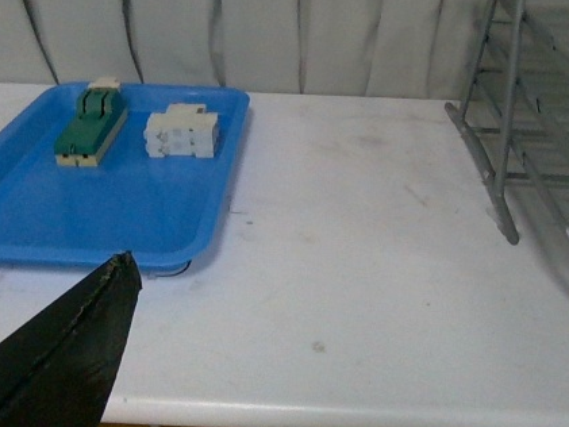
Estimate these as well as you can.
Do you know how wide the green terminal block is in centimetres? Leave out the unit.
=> 5.2
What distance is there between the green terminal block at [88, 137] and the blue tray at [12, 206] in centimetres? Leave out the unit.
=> 10.7
